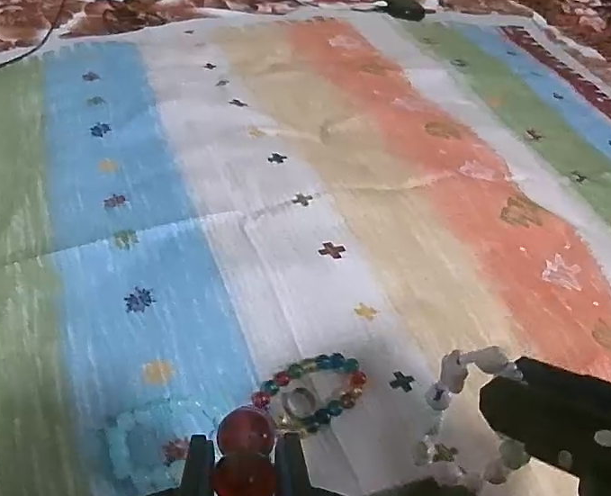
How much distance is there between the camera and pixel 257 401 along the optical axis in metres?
0.314

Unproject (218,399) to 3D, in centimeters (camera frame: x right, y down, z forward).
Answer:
(-5.1, 8.9, 31.5)

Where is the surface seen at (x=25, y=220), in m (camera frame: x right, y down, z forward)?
(-0.225, -0.027, 0.408)

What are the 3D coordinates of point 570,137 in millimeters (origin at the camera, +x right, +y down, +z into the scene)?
(328, -143, 620)

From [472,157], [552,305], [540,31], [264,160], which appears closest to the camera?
[552,305]

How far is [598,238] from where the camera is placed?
47.4 cm

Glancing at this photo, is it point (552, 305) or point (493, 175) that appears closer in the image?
point (552, 305)

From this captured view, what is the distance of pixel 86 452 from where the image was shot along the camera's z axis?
0.902ft

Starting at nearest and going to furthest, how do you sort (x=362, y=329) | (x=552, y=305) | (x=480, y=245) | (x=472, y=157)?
(x=362, y=329) < (x=552, y=305) < (x=480, y=245) < (x=472, y=157)

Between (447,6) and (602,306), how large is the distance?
2.183 ft

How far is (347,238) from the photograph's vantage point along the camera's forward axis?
421 millimetres

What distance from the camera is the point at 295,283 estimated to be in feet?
1.254

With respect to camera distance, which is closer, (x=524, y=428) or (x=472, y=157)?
(x=524, y=428)

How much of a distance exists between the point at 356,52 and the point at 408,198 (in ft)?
1.003

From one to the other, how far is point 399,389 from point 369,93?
1.251 ft

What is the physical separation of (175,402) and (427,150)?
0.349 metres

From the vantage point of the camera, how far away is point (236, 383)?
323 millimetres

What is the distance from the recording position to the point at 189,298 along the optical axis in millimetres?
366

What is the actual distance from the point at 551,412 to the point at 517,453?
3.3 cm

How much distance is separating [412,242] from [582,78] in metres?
0.583

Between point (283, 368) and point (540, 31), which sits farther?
point (540, 31)

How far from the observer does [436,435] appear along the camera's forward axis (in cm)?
30.4

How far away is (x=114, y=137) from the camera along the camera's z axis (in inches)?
19.77
